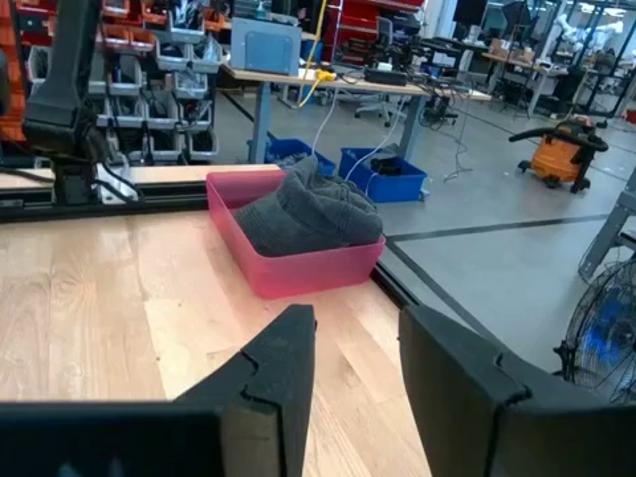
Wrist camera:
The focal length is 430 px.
Guess how far the surface at x=309, y=78 is from the lens. Answer in m. No need to be exact. Just the number.
2.3
How far is it from the surface at x=351, y=392 over to the surface at x=477, y=127? Answer in m. No need to be exact. Just the number.
5.3
Which has the larger distance to the camera, the surface at x=477, y=127 or the surface at x=208, y=145?
surface at x=477, y=127
does the surface at x=351, y=392 sit closer to the lens than the surface at x=245, y=92 does
Write 1 for yes and 0 for no.
1
So which is further, the surface at x=68, y=86 or the surface at x=200, y=158?
surface at x=200, y=158
Checking: how far is the surface at x=309, y=78 from the surface at x=245, y=92? Answer in m. No need to be exact. Just the number.
2.6
